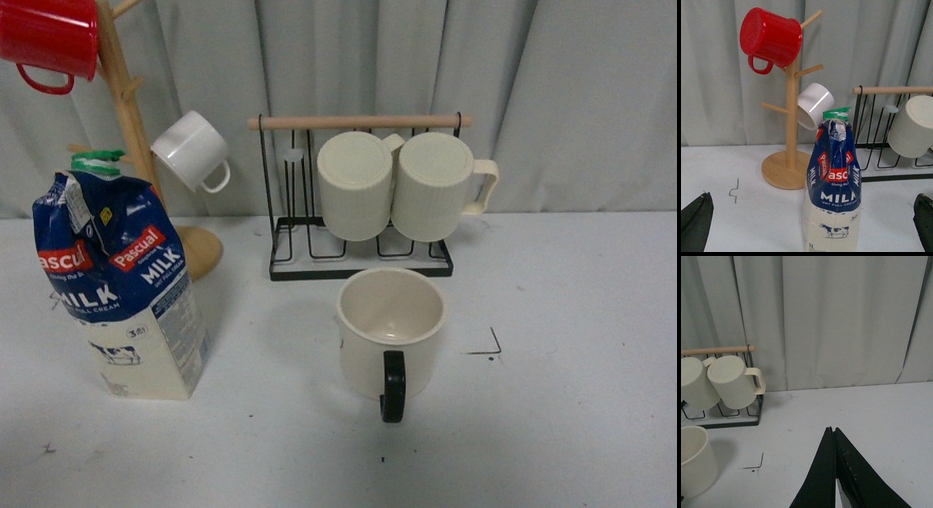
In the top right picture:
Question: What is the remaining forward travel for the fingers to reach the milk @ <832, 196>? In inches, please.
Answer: 5.0 in

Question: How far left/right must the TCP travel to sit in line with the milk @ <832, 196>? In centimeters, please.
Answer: right 4.2 cm

